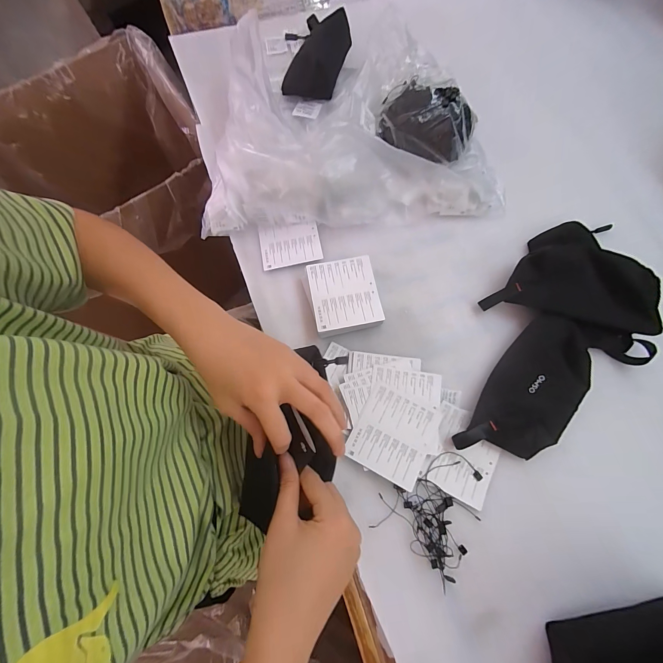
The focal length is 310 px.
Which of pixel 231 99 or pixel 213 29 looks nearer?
pixel 231 99

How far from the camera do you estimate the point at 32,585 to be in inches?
6.46

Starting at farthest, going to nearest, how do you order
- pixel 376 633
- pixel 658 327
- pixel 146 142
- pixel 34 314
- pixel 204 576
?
1. pixel 146 142
2. pixel 658 327
3. pixel 376 633
4. pixel 204 576
5. pixel 34 314

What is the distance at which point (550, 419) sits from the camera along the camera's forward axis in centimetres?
38.1

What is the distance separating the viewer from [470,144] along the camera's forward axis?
0.478 meters

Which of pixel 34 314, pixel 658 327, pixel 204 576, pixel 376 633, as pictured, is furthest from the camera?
pixel 658 327

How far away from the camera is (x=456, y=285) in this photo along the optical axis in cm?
45.3

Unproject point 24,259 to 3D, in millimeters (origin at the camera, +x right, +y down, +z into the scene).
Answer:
(-239, -56, 240)

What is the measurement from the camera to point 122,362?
244 millimetres

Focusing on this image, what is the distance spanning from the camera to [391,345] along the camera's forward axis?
0.419 metres

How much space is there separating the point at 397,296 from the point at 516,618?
39.6 centimetres

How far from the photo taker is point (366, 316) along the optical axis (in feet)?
1.345

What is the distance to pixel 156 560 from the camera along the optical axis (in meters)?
0.233

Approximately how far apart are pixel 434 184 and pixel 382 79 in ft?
0.624

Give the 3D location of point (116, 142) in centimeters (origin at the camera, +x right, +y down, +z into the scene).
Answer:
(-65.3, -57.4, 93.8)

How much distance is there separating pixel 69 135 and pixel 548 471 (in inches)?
53.37

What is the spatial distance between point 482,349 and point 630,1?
74.5cm

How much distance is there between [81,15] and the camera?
1537 millimetres

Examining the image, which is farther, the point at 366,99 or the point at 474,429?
the point at 366,99

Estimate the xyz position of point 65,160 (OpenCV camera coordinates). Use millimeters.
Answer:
(-776, -501, 903)

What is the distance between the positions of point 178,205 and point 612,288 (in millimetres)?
842

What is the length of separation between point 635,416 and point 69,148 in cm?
141.3

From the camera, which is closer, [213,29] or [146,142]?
[213,29]
